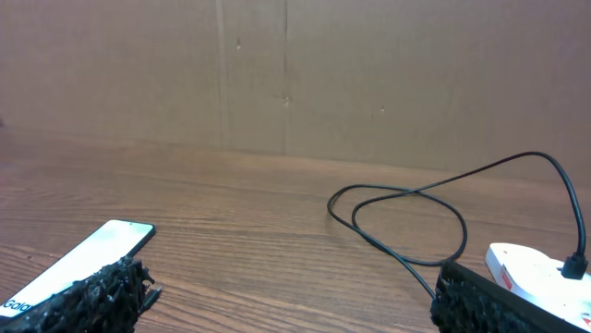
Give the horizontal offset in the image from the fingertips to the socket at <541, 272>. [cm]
The left/right displacement of the socket at <541, 272> relative to the tool tip is 24.4 cm right.

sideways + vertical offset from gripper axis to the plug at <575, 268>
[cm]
The sideways and vertical offset from the gripper's axis to the plug at <575, 268> is 26.7 cm right and 13.5 cm down.

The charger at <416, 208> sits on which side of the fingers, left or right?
From the hand's current position, the charger at <416, 208> is to the right.

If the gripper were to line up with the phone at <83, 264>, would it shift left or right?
For alignment with the phone at <83, 264>, the direction of travel is left.

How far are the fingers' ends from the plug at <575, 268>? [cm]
Distance from the fingertips to the plug at <575, 268>: 33.2 cm.

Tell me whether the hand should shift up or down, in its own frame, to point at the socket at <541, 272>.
For pointing at the socket at <541, 272>, the required vertical shift in the gripper's own frame is down.

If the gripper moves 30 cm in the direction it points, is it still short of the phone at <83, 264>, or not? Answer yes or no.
No.

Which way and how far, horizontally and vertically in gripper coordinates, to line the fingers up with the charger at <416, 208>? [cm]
In the gripper frame, pointing the fingers straight at the charger at <416, 208> calls for a shift of 19.2 cm right and 18.5 cm down.

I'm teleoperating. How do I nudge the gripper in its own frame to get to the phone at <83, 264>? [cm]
In the gripper's own frame, the offset from the fingertips to the phone at <83, 264> is 24.4 cm left, 17.6 cm down and 19.2 cm forward.

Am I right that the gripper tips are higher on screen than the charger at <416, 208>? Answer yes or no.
No.

